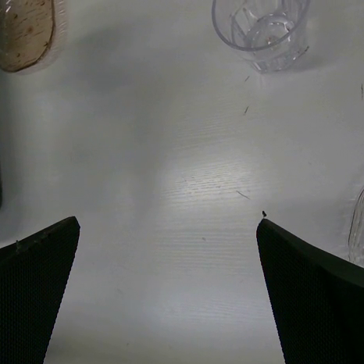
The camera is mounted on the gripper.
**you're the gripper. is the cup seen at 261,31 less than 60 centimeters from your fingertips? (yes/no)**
Yes.

